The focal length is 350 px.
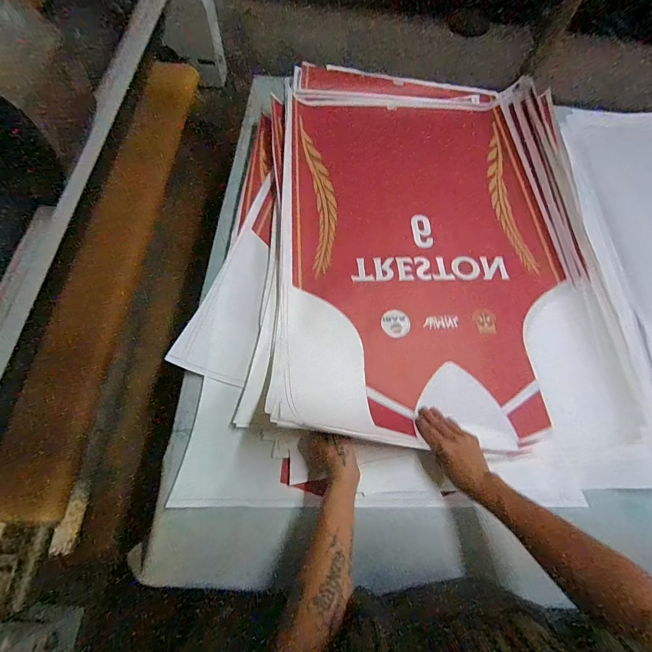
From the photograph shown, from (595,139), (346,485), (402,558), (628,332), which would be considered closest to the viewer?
(346,485)

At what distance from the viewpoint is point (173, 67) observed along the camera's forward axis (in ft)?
3.322

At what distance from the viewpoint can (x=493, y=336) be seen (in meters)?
0.708

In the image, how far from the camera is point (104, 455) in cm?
78.0

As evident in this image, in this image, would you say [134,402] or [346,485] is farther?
[134,402]

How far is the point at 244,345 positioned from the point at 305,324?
0.122 metres

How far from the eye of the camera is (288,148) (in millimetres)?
845

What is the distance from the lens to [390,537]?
1.879 feet

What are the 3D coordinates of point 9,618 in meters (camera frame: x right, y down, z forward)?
(-0.460, 0.425, 0.507)

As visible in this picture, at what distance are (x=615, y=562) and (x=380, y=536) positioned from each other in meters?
0.304

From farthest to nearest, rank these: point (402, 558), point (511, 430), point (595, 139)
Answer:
point (595, 139), point (511, 430), point (402, 558)

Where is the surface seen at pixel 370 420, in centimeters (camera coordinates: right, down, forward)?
(7.4, 16.0, 59.1)

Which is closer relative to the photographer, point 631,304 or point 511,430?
point 511,430

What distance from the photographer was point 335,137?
0.931 metres

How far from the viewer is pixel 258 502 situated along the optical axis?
56.2 centimetres

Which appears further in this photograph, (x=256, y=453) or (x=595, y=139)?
(x=595, y=139)

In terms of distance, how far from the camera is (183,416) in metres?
0.606

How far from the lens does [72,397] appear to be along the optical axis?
73.1cm

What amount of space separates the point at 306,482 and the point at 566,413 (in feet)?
1.608

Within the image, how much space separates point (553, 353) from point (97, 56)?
107.8 centimetres

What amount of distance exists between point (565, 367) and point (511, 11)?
1.359 meters

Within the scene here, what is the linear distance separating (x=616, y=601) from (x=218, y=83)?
1.453 metres

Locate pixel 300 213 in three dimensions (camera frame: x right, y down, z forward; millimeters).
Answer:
(-58, -253, 785)
